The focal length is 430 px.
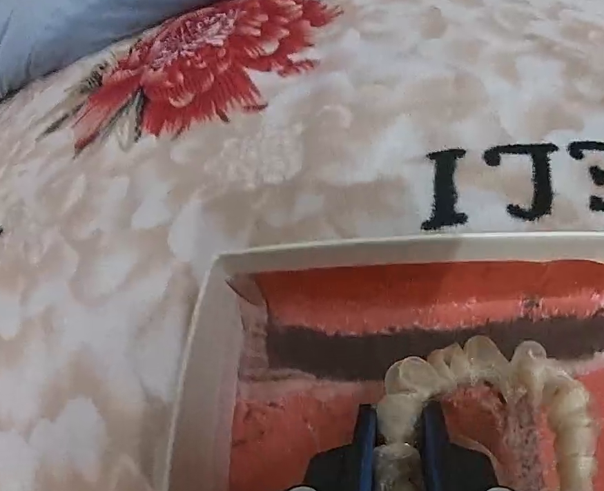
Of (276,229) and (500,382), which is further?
(276,229)

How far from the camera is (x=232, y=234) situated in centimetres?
18.9

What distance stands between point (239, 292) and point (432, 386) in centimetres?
7.2

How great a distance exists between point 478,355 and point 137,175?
0.701ft

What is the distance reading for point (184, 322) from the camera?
16.5 cm

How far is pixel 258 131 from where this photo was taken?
0.239 metres

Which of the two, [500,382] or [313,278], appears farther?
[313,278]

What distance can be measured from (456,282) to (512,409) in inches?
1.78

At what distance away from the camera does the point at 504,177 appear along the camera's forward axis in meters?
0.175

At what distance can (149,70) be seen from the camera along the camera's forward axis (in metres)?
0.348

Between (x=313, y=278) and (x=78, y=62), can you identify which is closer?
(x=313, y=278)

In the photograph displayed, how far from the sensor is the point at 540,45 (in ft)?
0.796

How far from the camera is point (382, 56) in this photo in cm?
26.4

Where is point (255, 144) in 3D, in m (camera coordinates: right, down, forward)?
(-0.027, -0.055, 0.231)

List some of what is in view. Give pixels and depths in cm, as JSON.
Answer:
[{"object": "cream scrunchie", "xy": [501, 377], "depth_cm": 11.2}, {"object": "brick-lined box", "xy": [203, 356], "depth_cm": 12.5}]

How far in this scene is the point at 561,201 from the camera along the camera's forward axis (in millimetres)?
159

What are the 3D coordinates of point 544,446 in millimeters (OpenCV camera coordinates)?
(71, 60, 102)

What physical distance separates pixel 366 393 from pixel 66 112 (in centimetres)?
40.7
